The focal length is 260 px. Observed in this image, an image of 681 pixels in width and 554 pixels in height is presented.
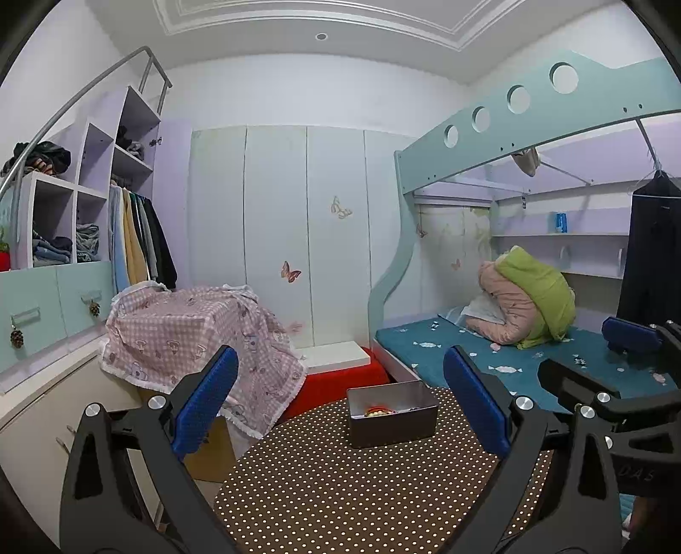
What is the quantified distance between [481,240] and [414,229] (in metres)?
0.671

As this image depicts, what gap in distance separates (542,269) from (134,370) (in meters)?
2.071

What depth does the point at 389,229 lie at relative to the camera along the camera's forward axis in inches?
67.65

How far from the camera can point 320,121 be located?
60.77 inches

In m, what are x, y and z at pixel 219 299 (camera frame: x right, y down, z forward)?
(-0.509, 0.107, 1.021)

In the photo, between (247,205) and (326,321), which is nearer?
(247,205)

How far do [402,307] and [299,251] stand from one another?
80.4 cm

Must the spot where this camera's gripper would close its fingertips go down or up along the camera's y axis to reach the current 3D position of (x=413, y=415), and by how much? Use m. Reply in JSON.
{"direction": "down", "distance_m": 0.184}

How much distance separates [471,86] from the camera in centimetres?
182.4

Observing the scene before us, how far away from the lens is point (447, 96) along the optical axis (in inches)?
70.24

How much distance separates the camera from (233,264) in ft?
4.884

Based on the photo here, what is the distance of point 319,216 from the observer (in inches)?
62.94

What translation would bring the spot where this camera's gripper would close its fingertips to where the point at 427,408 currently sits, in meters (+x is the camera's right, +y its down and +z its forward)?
(0.137, 0.175, 0.225)

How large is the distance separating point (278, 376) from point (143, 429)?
4.179 feet

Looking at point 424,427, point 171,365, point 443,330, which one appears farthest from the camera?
point 443,330

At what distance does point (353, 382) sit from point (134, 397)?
1113 millimetres

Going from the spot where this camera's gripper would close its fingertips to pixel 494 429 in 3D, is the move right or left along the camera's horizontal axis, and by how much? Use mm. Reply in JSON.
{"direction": "right", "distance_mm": 51}

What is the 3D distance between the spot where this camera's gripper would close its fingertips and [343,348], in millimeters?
1512

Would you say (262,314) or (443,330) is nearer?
(262,314)

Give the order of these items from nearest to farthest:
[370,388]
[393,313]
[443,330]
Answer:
[370,388]
[443,330]
[393,313]

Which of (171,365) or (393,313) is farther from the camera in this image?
(393,313)

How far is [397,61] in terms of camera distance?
64.75 inches

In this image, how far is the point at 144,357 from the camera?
0.731 metres

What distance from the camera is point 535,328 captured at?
1114 millimetres

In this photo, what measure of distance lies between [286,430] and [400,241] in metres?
1.501

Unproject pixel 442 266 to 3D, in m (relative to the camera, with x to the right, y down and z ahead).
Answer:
(0.752, -0.061, 1.841)

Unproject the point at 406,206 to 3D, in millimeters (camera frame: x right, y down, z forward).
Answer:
(448, -459, 1707)
